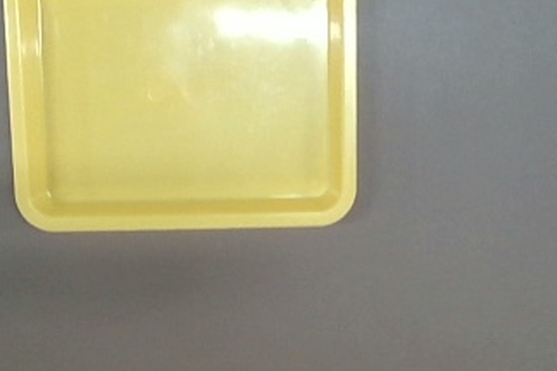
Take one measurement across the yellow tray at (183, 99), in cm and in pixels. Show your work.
Actual size: about 32.9 cm
Edges: (10, 93), (353, 88)
Apparent size = sqrt((353 - 10)^2 + (93 - 88)^2) = 343 px
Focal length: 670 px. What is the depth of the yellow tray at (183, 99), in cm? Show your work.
Depth = focal length * actual size / apparent size = 670 * 32.9 / 343 = 64.3 cm
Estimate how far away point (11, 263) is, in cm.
68.3
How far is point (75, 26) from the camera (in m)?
0.657
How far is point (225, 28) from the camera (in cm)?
66.0
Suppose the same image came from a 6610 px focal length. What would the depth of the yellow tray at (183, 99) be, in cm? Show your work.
Depth = focal length * actual size / apparent size = 6610 * 32.9 / 343 = 634.0 cm
